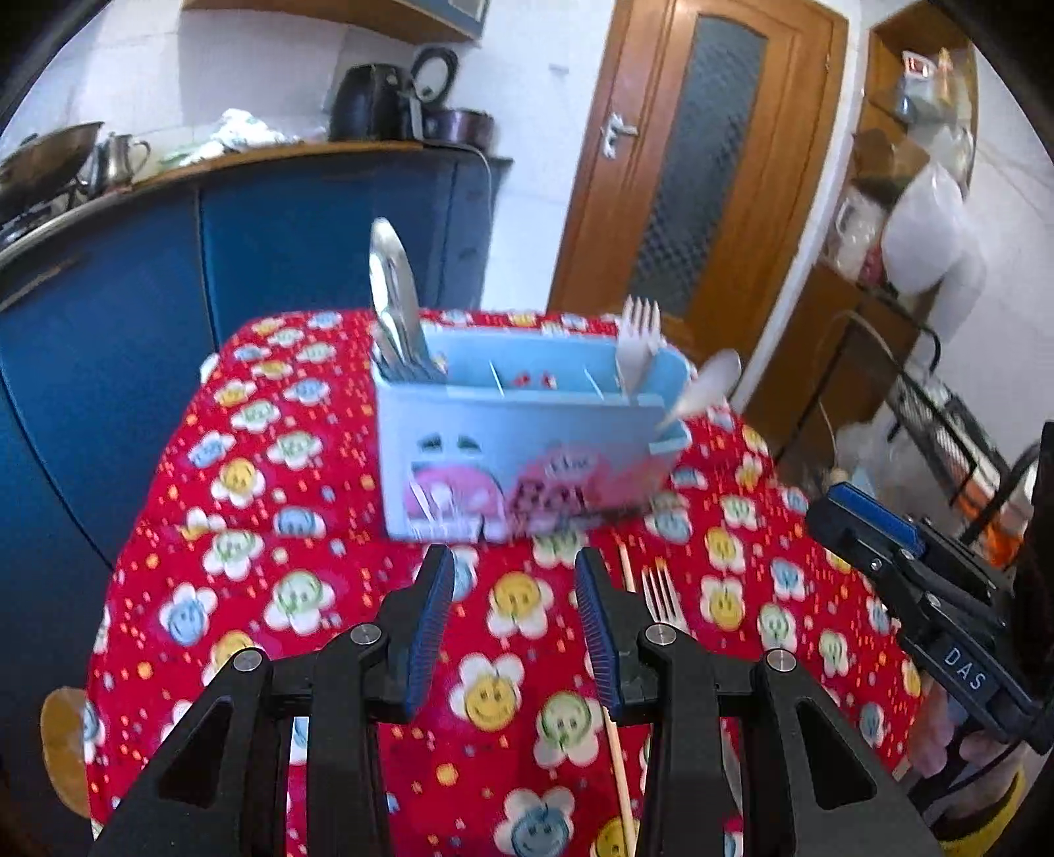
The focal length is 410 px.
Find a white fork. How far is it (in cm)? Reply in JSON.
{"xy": [638, 340], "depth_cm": 24.3}
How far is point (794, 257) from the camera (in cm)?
112.2
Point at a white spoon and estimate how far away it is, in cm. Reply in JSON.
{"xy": [722, 370], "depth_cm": 24.4}
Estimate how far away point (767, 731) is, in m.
0.050
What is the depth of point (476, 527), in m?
0.239
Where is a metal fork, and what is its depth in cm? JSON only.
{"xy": [660, 596], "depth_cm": 22.9}
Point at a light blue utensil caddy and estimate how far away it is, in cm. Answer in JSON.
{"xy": [495, 459], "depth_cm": 20.4}
